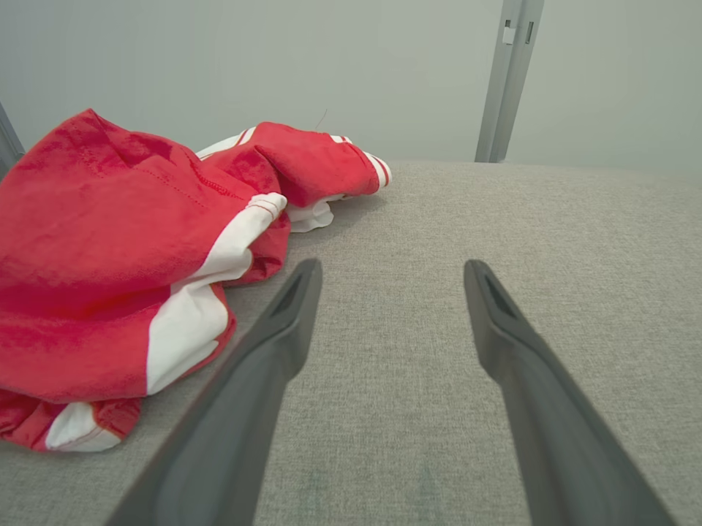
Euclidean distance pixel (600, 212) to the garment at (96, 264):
37.0 cm.
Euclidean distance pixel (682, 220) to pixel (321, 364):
34.8 cm.
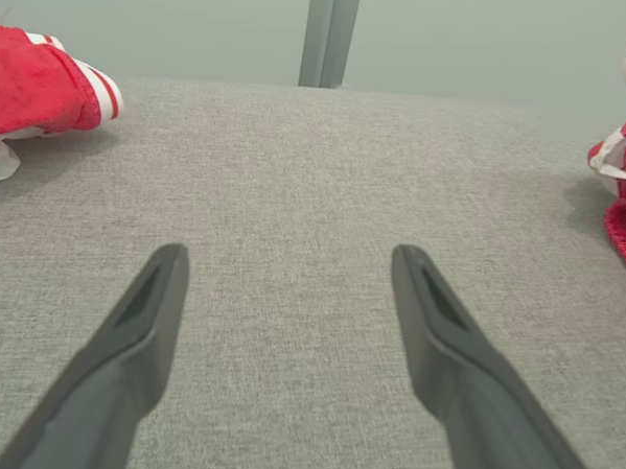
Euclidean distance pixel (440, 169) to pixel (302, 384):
18.2 cm.
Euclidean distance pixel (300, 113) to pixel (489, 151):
12.9 cm.
